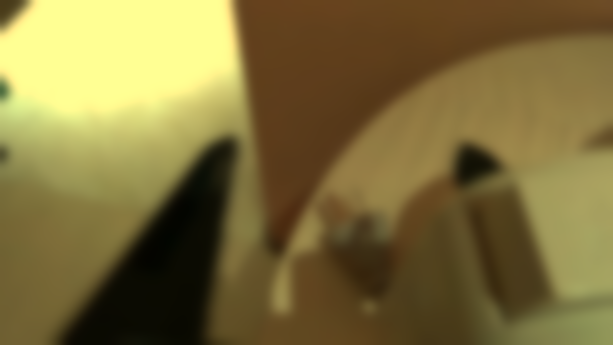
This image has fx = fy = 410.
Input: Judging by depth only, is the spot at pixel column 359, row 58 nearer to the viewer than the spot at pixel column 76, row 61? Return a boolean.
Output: true
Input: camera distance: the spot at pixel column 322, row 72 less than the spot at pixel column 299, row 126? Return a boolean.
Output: true
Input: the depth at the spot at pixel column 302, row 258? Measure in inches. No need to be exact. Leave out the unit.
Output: 10
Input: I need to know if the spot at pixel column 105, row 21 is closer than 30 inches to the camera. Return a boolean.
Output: false
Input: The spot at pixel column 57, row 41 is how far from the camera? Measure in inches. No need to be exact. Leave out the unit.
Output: 59
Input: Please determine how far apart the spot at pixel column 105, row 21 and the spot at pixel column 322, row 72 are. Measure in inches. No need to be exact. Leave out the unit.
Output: 54
